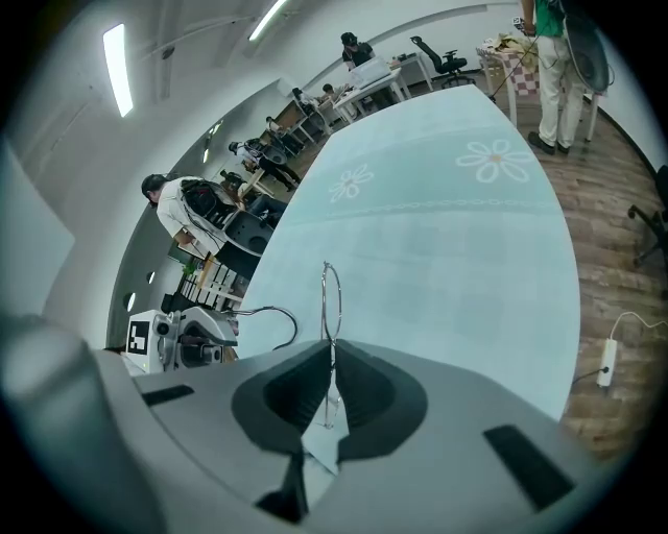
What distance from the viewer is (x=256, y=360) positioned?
0.230ft

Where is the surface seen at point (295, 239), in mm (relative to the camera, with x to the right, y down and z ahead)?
(-115, -76, 472)

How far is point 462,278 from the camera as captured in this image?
0.560 ft

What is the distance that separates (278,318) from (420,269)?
32.4cm

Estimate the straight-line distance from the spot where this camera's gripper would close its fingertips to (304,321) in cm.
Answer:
21.8

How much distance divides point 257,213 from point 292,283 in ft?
7.003

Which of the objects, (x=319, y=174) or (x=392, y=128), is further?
(x=319, y=174)

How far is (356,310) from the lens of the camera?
251 mm

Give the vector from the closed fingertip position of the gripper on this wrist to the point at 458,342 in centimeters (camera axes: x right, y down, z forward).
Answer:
(15.4, 4.0, 3.8)

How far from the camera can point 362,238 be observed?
1.018ft

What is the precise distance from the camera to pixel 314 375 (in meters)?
0.085

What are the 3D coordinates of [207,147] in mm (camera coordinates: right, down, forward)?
(-3677, -3397, 3207)

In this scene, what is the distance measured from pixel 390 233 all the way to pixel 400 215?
0.041m

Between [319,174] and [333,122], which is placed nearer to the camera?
[319,174]

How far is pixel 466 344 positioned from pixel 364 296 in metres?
0.158

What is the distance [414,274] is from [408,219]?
10.6cm

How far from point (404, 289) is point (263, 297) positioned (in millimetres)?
391

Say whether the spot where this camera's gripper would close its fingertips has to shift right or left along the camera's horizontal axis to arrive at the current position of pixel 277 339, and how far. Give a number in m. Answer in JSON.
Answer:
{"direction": "left", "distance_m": 0.122}

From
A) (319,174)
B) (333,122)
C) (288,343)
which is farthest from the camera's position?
(333,122)

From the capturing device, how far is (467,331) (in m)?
0.144

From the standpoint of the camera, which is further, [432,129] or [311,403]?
[432,129]

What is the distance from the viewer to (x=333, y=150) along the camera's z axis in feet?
2.080

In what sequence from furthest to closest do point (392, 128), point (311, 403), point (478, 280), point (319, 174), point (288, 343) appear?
point (319, 174)
point (392, 128)
point (288, 343)
point (478, 280)
point (311, 403)

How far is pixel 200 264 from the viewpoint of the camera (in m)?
1.728

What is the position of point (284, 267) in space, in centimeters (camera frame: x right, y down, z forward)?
(-14.2, 1.0, 44.3)

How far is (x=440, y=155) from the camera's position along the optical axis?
265 mm

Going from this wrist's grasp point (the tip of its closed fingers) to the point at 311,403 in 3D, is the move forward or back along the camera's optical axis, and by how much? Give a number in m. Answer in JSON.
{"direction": "back", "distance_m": 0.028}
